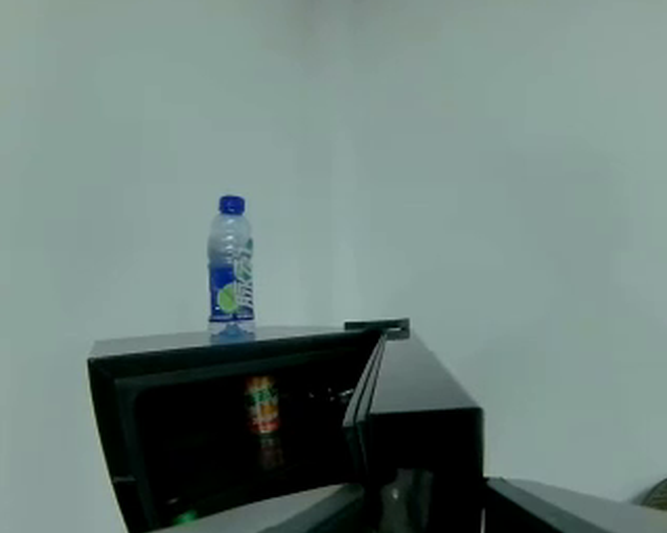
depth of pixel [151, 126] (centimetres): 64.6
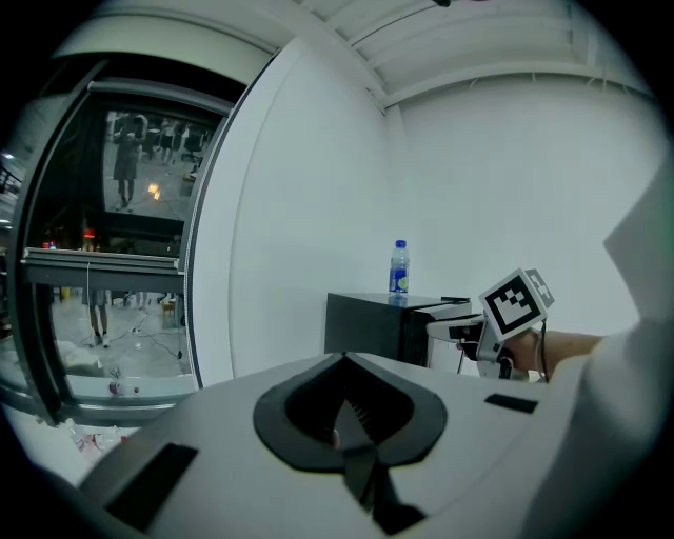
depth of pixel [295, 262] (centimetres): 53.5
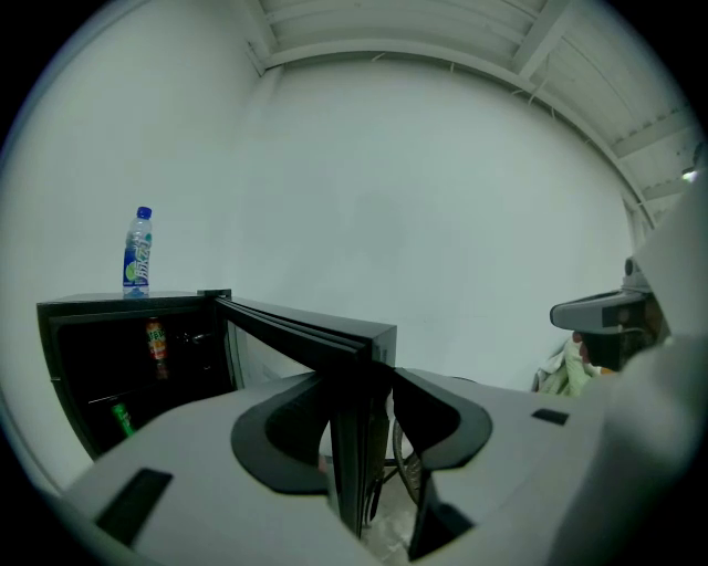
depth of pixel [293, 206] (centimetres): 66.9
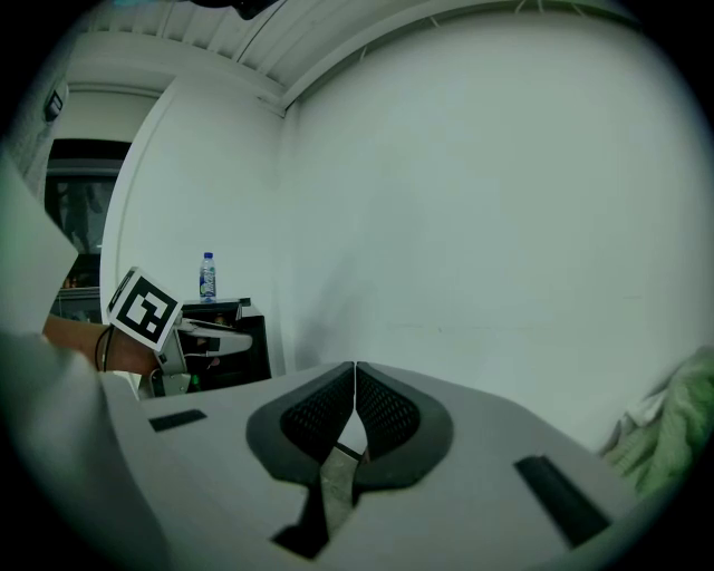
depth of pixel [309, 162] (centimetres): 90.0
